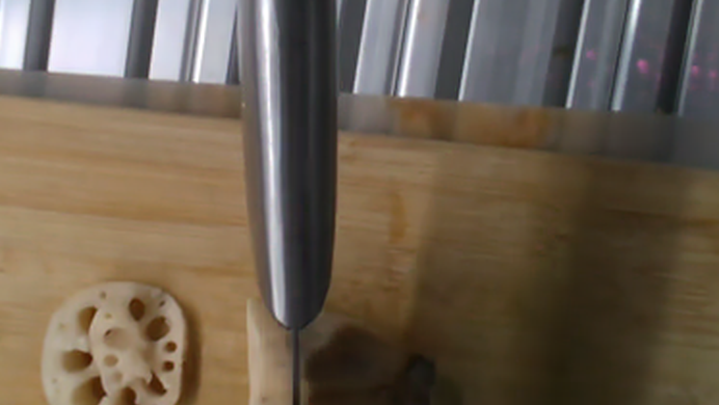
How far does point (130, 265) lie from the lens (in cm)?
32.1

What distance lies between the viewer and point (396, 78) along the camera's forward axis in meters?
0.332

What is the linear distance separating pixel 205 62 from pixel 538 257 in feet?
0.476

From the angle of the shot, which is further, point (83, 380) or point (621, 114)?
point (621, 114)

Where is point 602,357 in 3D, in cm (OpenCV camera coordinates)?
(8.7, 5.6, 31.9)

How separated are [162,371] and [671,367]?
18.3 cm

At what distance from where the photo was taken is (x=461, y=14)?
32.9cm

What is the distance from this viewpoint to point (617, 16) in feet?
1.076

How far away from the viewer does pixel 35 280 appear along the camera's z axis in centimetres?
32.2

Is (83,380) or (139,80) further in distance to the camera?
(139,80)

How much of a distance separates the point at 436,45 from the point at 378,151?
0.160ft

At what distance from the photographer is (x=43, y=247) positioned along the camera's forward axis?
0.321 meters

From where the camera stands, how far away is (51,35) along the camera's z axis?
33.4 cm

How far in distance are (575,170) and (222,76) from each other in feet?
0.447

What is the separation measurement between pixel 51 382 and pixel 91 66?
121 millimetres

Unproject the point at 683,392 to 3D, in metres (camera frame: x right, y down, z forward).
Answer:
(0.115, 0.068, 0.319)

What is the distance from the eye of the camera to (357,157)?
12.45 inches

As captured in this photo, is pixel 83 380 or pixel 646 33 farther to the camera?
pixel 646 33

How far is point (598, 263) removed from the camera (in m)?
0.317

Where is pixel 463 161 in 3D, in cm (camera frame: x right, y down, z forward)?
(3.7, -1.5, 31.5)

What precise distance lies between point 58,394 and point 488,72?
0.640 feet
